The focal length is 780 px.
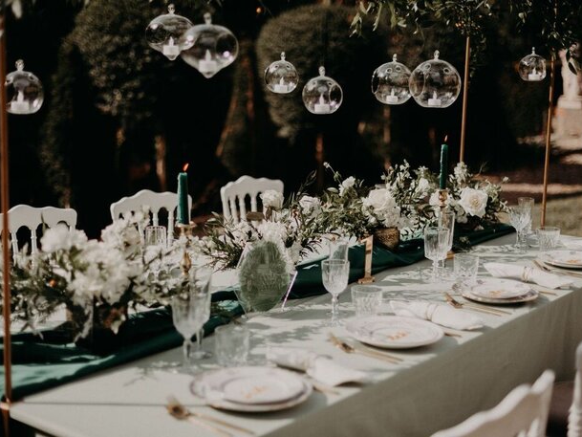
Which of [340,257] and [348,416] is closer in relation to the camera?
[348,416]

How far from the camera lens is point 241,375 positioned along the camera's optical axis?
198cm

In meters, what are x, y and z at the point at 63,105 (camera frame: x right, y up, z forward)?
(-1.69, 0.84, 5.81)

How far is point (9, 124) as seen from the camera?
18.5 ft

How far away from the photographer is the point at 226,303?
262 centimetres

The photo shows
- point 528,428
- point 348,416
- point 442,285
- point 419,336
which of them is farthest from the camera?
point 442,285

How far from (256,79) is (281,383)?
604 centimetres

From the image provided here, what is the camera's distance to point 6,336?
6.18 feet

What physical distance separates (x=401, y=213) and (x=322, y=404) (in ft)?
5.22

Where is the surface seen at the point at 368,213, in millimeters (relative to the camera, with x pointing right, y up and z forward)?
(313, 19, 3169)

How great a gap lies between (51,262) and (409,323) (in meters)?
1.07

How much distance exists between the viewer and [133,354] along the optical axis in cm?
214

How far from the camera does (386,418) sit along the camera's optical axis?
2042 mm

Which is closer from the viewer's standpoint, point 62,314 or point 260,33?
point 62,314

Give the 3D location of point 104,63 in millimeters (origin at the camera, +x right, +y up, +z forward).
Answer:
(-1428, 1186, 6004)

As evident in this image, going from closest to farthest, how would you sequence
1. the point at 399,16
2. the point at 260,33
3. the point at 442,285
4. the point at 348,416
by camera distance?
the point at 348,416
the point at 442,285
the point at 399,16
the point at 260,33

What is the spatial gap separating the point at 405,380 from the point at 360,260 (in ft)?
3.40

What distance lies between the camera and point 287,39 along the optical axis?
290 inches

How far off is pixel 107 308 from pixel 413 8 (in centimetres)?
203

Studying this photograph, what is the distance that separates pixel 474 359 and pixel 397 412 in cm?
40

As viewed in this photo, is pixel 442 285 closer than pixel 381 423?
No

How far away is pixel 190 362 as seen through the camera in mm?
2106

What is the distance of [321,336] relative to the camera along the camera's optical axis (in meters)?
2.34
